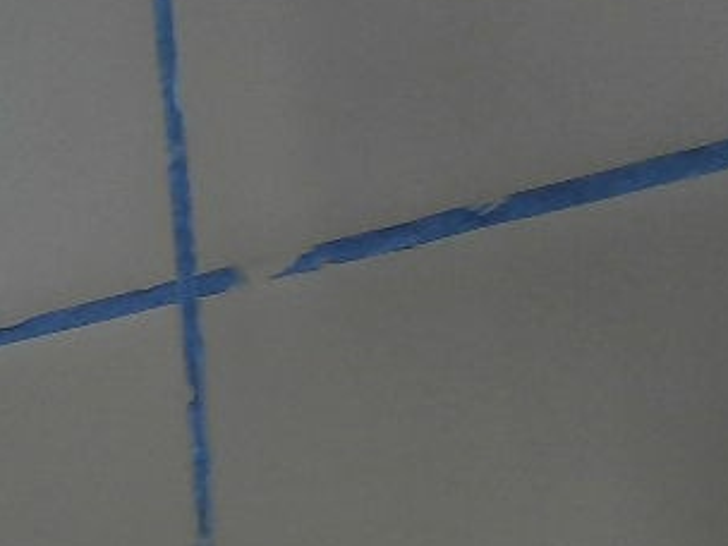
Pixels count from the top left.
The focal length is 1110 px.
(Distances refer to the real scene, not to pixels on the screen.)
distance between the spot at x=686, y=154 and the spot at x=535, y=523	5.3 in.
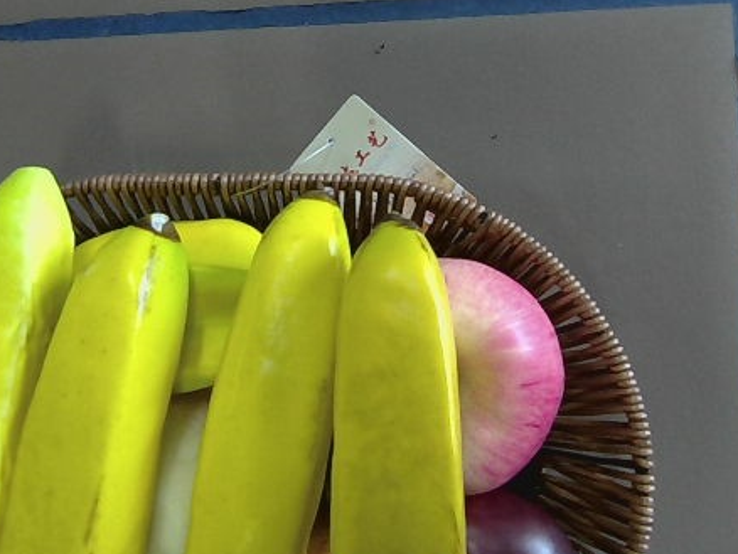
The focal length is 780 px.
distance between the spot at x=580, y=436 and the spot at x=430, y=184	4.7 in.
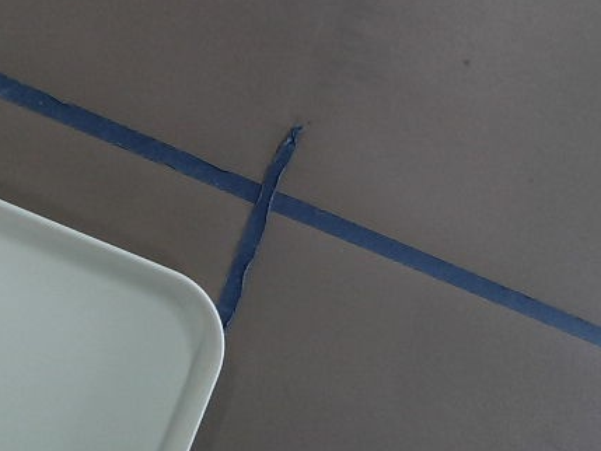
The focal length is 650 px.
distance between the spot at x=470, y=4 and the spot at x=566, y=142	3.6 in.
